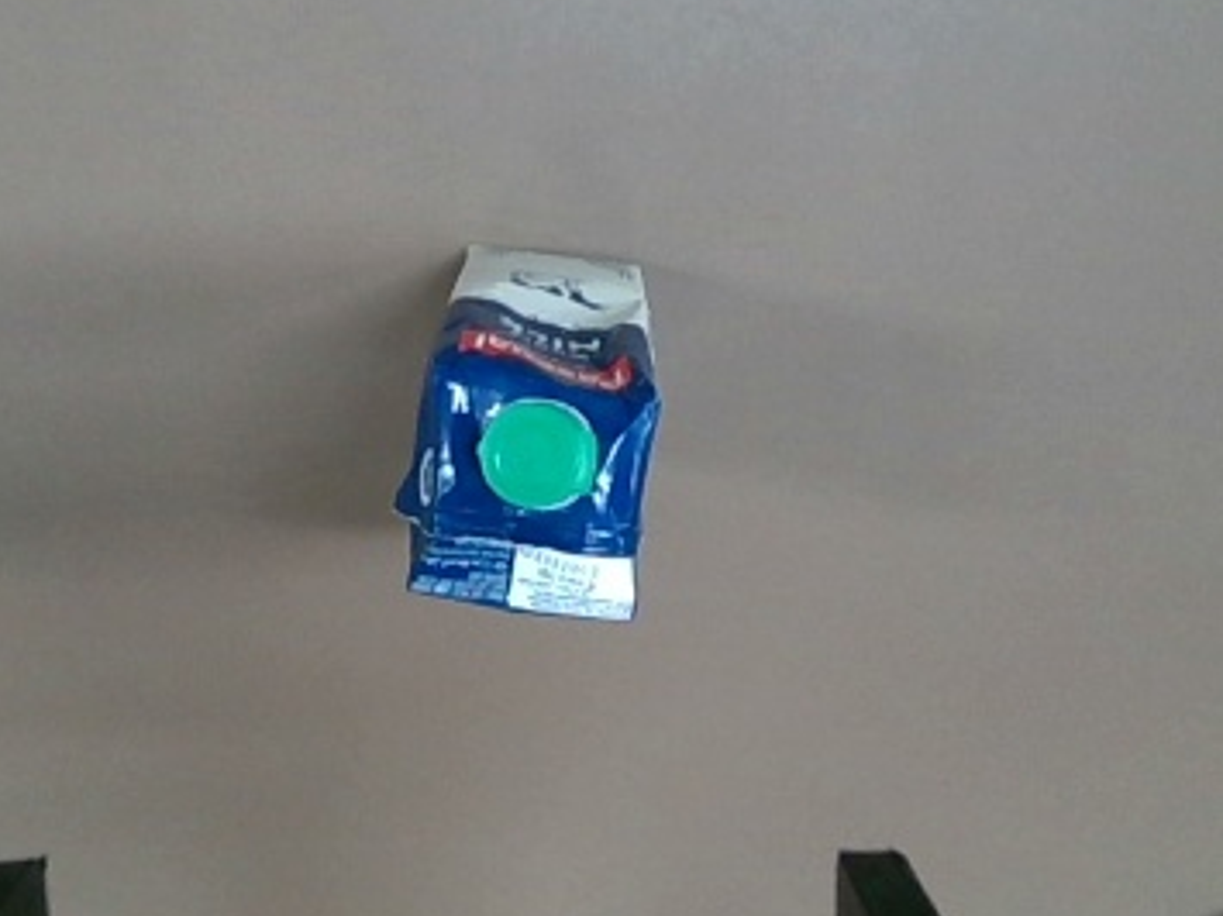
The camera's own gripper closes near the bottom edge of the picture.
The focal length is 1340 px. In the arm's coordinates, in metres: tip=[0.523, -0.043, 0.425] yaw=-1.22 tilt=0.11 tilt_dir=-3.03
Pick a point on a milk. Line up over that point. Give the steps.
Milk: at (532, 466)
Spot straight below the gripper: (505, 425)
Gap right in the image ~ 0.007 m
Gap up in the image ~ -0.012 m
Image right, in the arm's axes = (cos(yaw), sin(yaw)) = (cos(-1.22), sin(-1.22)) = (0.344, -0.939)
Image up, in the arm's axes = (-sin(yaw), cos(yaw)) = (0.939, 0.344)
Move = gap right * image right + gap up * image up = 0.007 * (0.344, -0.939) + (-0.012) * (0.939, 0.344) = (-0.009, -0.011) m
New position = tip + move = (0.523, -0.043) + (-0.009, -0.011) = (0.514, -0.054) m
Distance to move = sqrt((-0.009)**2 + (-0.011)**2) = 0.014 m
Lined up before the move (within 0.02 m)? 0.014 < 0.02, so yes
